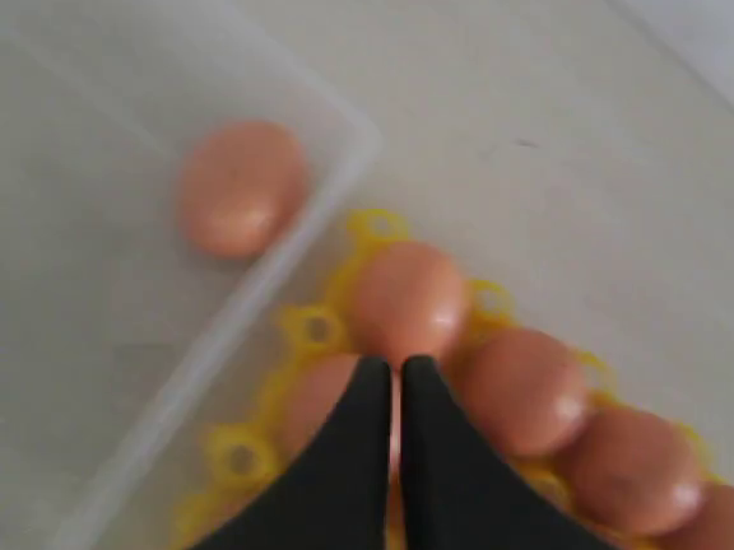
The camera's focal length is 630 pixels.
How wide is the egg near (245,180), for grasping purposes (centimeters)? Tell me briefly.

I'd estimate 4.5 centimetres.

